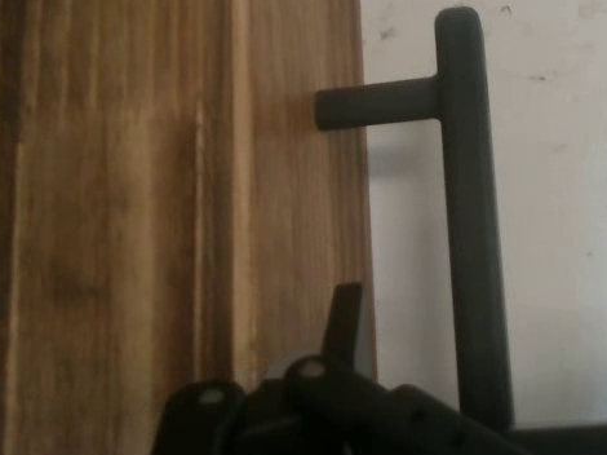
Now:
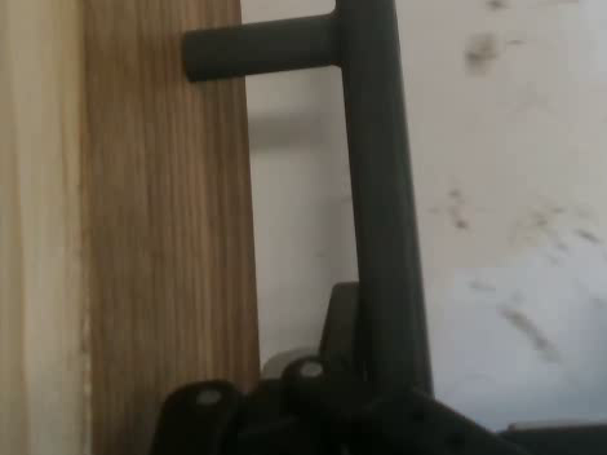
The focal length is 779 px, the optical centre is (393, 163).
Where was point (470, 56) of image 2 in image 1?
out of view
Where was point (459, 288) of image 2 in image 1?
out of view
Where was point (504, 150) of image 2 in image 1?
out of view
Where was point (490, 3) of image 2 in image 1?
out of view
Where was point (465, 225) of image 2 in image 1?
out of view
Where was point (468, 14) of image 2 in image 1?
out of view
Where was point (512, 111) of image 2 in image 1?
out of view
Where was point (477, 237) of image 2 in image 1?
out of view
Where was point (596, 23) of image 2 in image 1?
out of view
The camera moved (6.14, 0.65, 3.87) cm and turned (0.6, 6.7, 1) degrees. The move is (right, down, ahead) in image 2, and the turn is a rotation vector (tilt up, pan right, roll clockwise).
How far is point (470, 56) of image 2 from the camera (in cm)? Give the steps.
Same point in image 1: out of view, so can't triangulate
Estimated depth ~ 26.3 cm
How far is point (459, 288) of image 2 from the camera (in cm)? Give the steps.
Same point in image 1: out of view, so can't triangulate
Estimated depth ~ 24.9 cm
